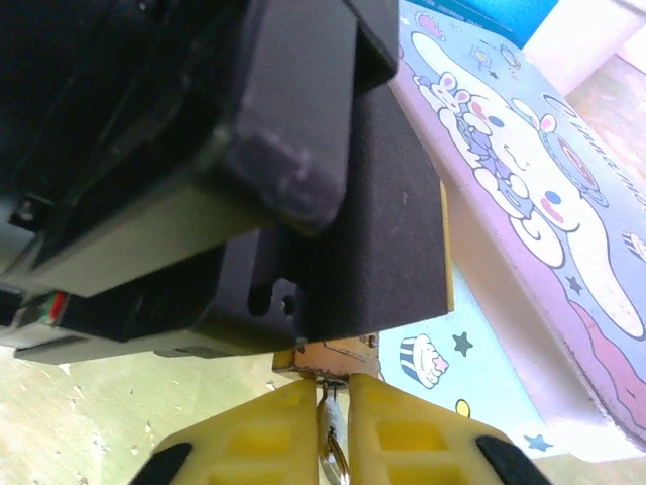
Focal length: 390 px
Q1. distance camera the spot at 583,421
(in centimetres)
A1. The depth is 9.1 centimeters.

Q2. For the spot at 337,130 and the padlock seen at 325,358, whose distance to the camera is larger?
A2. The farther one is the padlock seen at 325,358.

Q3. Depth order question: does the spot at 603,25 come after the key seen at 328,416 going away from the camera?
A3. Yes.

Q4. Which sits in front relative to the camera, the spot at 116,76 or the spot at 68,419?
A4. Closer: the spot at 116,76

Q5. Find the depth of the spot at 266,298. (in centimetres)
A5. The depth is 5.4 centimeters.

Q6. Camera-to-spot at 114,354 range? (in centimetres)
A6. Maybe 6.6 centimeters.

